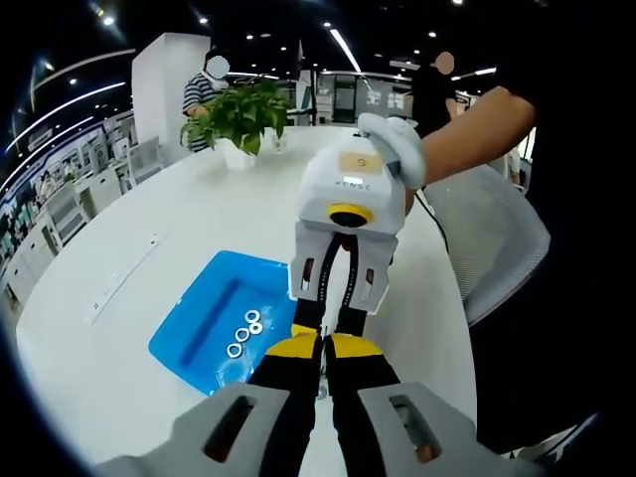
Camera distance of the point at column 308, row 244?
17.1 cm
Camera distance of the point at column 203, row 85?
100.8 cm
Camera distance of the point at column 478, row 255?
28.8 cm
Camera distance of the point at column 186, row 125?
53.2 cm
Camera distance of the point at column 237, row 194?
52.4 cm
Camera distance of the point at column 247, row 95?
54.8 cm
